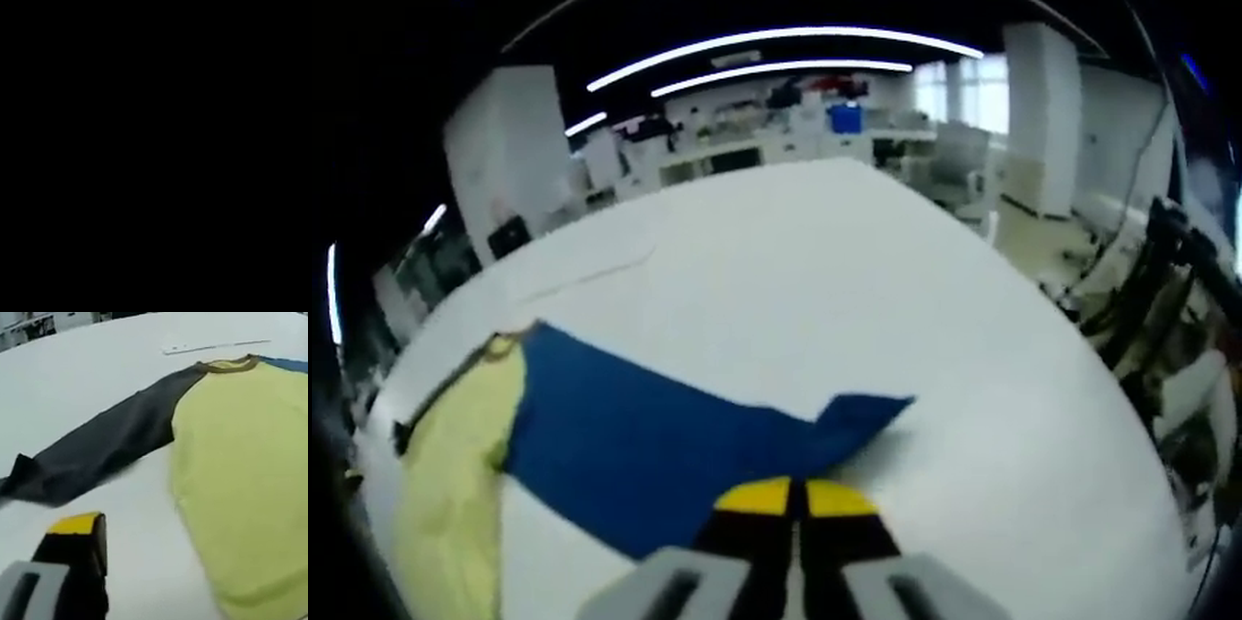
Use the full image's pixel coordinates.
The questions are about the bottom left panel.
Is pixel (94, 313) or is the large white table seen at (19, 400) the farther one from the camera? pixel (94, 313)
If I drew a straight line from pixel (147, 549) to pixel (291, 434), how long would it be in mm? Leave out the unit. 218
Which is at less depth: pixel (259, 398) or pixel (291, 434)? pixel (291, 434)
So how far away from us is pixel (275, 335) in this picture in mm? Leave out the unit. 562
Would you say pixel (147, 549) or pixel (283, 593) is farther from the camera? pixel (147, 549)
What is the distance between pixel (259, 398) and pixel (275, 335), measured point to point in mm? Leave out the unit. 416
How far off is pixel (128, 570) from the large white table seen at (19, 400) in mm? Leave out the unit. 450
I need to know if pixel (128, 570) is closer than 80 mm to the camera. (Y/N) N.
